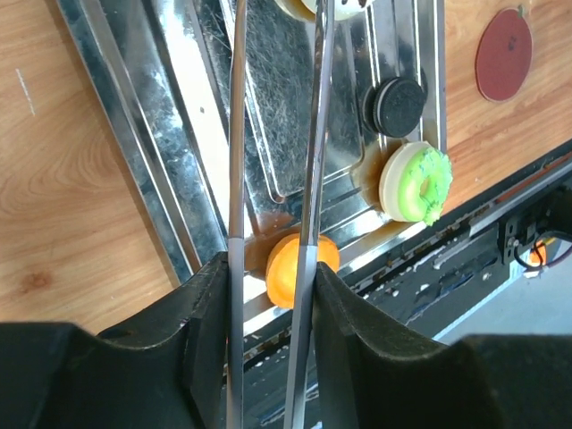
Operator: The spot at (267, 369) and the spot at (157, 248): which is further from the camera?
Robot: The spot at (267, 369)
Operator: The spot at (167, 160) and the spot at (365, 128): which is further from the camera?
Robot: The spot at (365, 128)
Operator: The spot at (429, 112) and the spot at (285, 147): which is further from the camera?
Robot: The spot at (429, 112)
